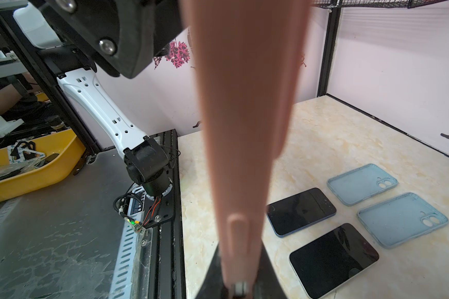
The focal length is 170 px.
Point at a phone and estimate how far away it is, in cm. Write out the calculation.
Position in the image: (335, 256)
Edges: (299, 279), (367, 241)
Size in pixels = √((367 − 299)² + (279 − 241)²) = 78 px
Real size ≈ 14.5 cm
Distance from the camera = focal length × real size ÷ size in pixels = 170 × 14.5 ÷ 78 = 31.6 cm
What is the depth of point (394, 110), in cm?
59.9
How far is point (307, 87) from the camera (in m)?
0.855
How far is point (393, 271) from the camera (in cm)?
29.2
